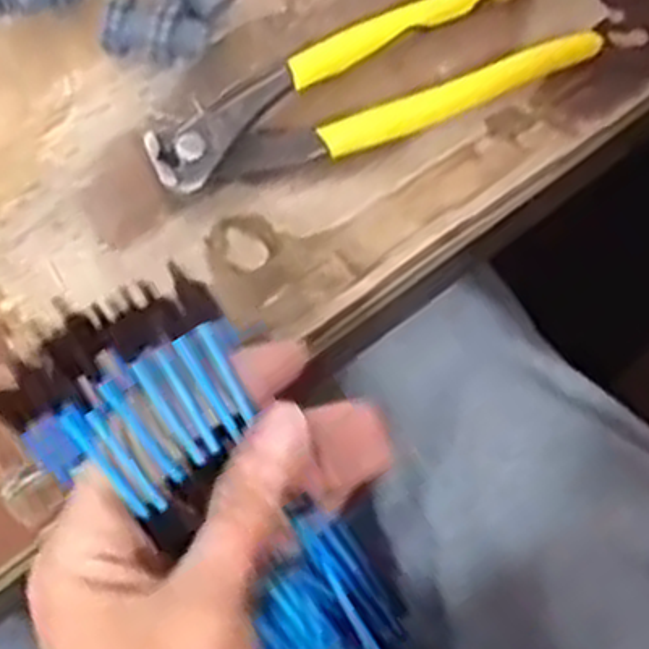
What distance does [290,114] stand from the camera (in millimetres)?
424

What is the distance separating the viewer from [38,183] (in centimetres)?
41.8

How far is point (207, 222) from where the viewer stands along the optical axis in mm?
411

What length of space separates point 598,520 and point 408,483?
74 mm

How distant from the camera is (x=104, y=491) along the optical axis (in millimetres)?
302

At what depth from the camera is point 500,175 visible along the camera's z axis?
0.419 meters

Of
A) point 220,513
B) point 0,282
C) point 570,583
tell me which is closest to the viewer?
point 220,513

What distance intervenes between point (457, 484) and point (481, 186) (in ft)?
0.384

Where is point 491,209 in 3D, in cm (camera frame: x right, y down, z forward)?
(5.9, -4.1, 41.7)

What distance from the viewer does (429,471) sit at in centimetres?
45.8

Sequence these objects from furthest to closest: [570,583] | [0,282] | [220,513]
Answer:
[570,583]
[0,282]
[220,513]

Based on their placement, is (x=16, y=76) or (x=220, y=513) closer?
(x=220, y=513)

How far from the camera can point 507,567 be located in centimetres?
45.7

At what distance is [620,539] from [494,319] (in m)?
0.098

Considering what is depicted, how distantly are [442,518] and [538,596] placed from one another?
0.156 feet

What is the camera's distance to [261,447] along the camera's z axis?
0.307 m

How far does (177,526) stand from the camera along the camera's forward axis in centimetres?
32.3

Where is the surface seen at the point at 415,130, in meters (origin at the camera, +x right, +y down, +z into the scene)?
(0.032, -0.069, 0.421)

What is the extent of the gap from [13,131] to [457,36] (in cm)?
16.6

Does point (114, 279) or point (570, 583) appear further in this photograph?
point (570, 583)

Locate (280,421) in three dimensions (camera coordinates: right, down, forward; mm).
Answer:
(-12, 26, 309)

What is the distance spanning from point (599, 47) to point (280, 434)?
21.0 cm
